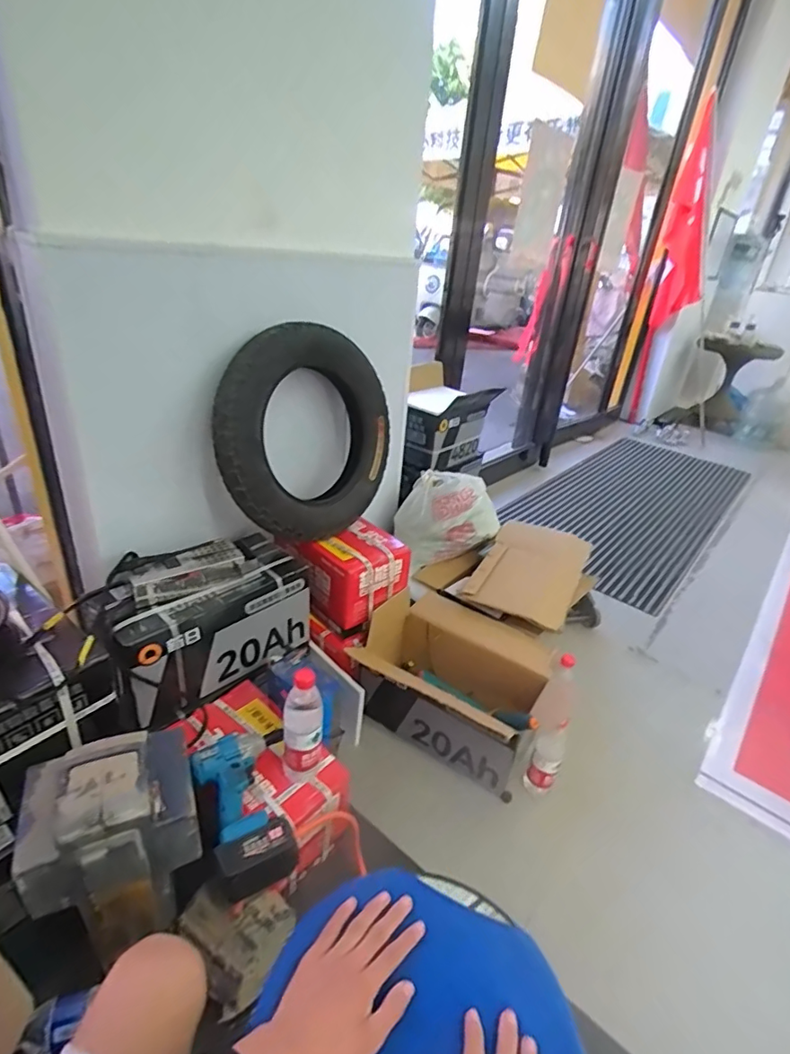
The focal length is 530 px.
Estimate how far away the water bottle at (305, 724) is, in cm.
88.7
